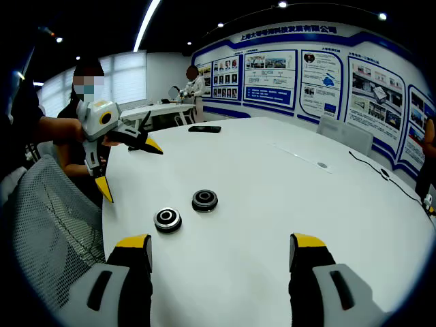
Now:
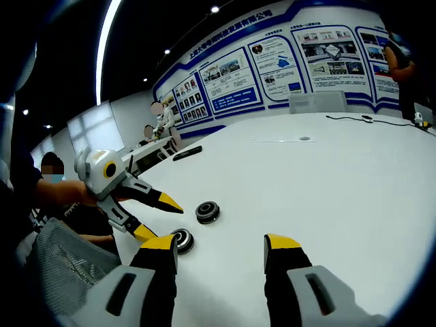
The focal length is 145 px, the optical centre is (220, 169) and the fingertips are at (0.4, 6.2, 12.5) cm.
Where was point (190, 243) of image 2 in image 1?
[178, 225]
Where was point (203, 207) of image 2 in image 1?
[202, 194]
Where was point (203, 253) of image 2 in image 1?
[189, 239]
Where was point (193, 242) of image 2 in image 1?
[180, 225]
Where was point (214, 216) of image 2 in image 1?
[210, 207]
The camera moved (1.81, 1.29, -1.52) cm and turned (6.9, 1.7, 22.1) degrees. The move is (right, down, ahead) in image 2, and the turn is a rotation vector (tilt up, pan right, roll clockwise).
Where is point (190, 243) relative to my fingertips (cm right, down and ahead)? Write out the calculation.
In image 1: (178, 225)
Lens distortion: noticeable, but triangulation still works here
Without the rotation = (178, 225) rotated by (-6.9, -1.7, -22.1) degrees = (200, 260)
Shift in y = 260 - 243 = 17 px
Pixels from centre = 260 - 169 = 91 px
Depth = (focal length * move down - pixels from centre * move ahead) / shift = (145 * 1.29 - 91 * (-1.52)) / 17 = (187.05 - (-138.32)) / 17 = 325.37 / 17 = 19.1 cm
Right of the camera: about -4.6 cm
Down from the camera: about 11.0 cm
From the fingertips = (right, down, depth) - fingertips = (-4.6, 11.0, 19.1) - (0.4, 6.2, 12.5) = (-5.0, 4.8, 6.6) cm
Between the fingers? no
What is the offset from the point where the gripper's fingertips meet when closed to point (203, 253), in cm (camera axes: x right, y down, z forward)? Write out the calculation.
In image 1: (189, 239)
Lens distortion: too large to triangulate
Depth by eye: about 18.1 cm
Right of the camera: about -2.5 cm
Down from the camera: about 12.1 cm
From the fingertips = (right, down, depth) - fingertips = (-2.5, 12.1, 18.1) - (0.4, 6.2, 12.5) = (-2.9, 5.9, 5.6) cm
Between the fingers? no
